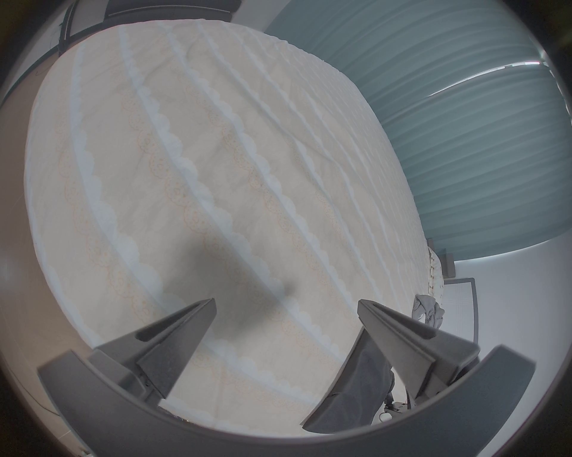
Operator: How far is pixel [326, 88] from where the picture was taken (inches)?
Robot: 14.8in
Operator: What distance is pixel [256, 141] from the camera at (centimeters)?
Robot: 17.0cm
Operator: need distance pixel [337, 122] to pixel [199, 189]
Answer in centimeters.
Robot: 37.8cm
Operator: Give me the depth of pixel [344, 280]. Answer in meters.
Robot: 0.222m
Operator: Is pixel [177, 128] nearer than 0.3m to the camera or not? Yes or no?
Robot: yes
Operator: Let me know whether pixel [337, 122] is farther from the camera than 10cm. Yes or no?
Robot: yes
